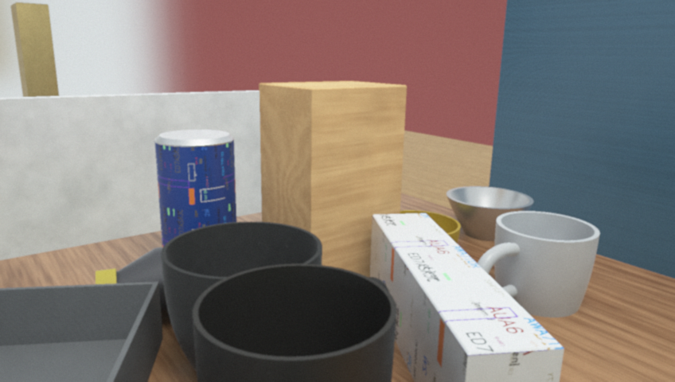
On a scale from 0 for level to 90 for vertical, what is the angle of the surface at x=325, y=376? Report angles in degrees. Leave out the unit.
90
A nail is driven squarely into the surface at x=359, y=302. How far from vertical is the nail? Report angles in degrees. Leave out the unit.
89
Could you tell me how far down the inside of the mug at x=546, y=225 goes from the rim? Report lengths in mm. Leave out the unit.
58
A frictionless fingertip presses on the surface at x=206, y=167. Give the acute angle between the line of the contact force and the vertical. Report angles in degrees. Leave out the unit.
90
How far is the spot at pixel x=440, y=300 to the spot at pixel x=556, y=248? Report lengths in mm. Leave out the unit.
142
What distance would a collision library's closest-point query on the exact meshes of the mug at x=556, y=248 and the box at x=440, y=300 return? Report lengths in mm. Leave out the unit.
16
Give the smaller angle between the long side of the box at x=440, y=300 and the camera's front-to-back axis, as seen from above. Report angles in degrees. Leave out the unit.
8
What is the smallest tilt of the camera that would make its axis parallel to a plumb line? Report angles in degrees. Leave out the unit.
75
